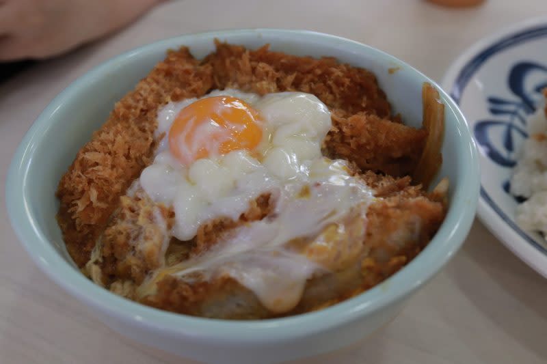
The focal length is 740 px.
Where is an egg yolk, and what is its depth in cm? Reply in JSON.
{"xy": [214, 128], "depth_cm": 27.8}
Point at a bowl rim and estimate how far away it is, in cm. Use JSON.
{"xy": [241, 329], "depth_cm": 21.4}
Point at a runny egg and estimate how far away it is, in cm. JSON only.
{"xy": [248, 169], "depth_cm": 26.9}
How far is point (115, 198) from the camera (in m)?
0.273
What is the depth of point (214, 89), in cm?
31.8
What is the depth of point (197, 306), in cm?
23.9
